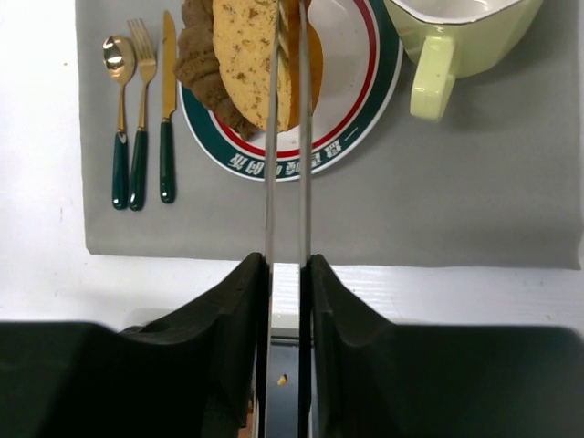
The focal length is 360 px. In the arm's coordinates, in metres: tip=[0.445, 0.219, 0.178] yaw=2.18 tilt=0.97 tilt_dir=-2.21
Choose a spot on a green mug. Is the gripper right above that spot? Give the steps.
Green mug: pixel (454, 38)
Where the gripper would land: (371, 245)
Offset right in the picture ≈ 0.064 m
Offset up in the picture ≈ 0.108 m
Picture right, in the arm's axes = (cos(yaw), sin(yaw)) = (cos(2.18), sin(2.18)) = (-0.572, 0.820)
Picture up, in the arm's axes = (-sin(yaw), cos(yaw)) = (-0.820, -0.572)
Move = offset right × picture right + offset up × picture up = 0.064 × (-0.572, 0.820) + 0.108 × (-0.820, -0.572) = (-0.125, -0.009) m
Goal = tip + move = (0.445, 0.219) + (-0.125, -0.009) = (0.320, 0.210) m
Distance to move = √((-0.125)² + (-0.009)²) = 0.125 m
Lined up (within 0.02 m)? 0.125 ≥ 0.02, so no
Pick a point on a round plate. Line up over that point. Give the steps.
Round plate: pixel (361, 46)
Where the gripper would land: (371, 245)
Offset right in the picture ≈ -0.005 m
Offset up in the picture ≈ 0.156 m
Picture right, in the arm's axes = (cos(yaw), sin(yaw)) = (cos(2.18), sin(2.18)) = (-0.572, 0.820)
Picture up, in the arm's axes = (-sin(yaw), cos(yaw)) = (-0.820, -0.572)
Move = offset right × picture right + offset up × picture up = -0.005 × (-0.572, 0.820) + 0.156 × (-0.820, -0.572) = (-0.125, -0.093) m
Goal = tip + move = (0.445, 0.219) + (-0.125, -0.093) = (0.320, 0.126) m
Distance to move = √((-0.125)² + (-0.093)²) = 0.156 m
Lined up before moving (within 0.02 m)? 0.156 ≥ 0.02, so no
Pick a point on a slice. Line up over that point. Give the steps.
Slice: pixel (244, 25)
Where the gripper would land: (371, 245)
Offset right in the picture ≈ -0.052 m
Offset up in the picture ≈ 0.136 m
Picture right, in the arm's axes = (cos(yaw), sin(yaw)) = (cos(2.18), sin(2.18)) = (-0.572, 0.820)
Picture up, in the arm's axes = (-sin(yaw), cos(yaw)) = (-0.820, -0.572)
Move = offset right × picture right + offset up × picture up = -0.052 × (-0.572, 0.820) + 0.136 × (-0.820, -0.572) = (-0.082, -0.120) m
Goal = tip + move = (0.445, 0.219) + (-0.082, -0.120) = (0.363, 0.099) m
Distance to move = √((-0.082)² + (-0.120)²) = 0.145 m
Lined up before moving (within 0.02 m)? 0.145 ≥ 0.02, so no
